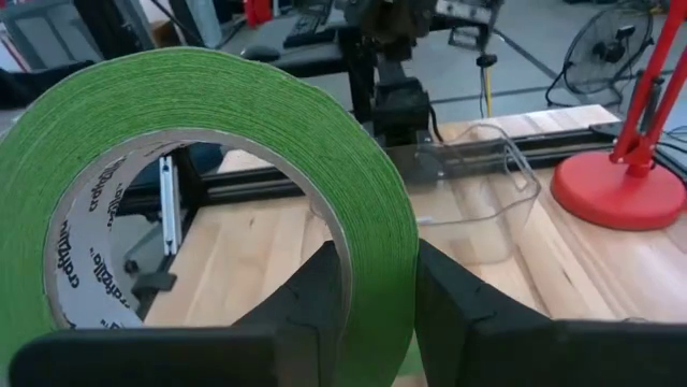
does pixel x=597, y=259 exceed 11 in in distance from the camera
yes
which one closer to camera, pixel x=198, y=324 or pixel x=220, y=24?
pixel x=198, y=324
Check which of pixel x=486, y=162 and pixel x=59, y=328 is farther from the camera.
pixel x=486, y=162
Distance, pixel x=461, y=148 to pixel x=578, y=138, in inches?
8.0 in
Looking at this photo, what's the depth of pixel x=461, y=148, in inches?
21.7 in
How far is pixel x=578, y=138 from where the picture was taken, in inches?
22.4 in
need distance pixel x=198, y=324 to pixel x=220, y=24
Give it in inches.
233.6 in
